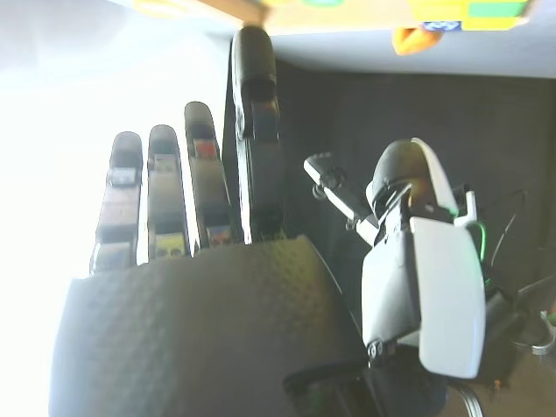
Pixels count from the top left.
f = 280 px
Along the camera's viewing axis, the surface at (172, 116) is 446 mm out.
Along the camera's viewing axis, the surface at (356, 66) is 614 mm out.
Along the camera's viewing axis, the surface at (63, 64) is 328 mm out.
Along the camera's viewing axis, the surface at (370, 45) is 433 mm out.
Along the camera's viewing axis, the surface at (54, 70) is 325 mm out.
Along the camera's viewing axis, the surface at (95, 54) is 347 mm out.
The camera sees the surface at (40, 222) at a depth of 362 mm.
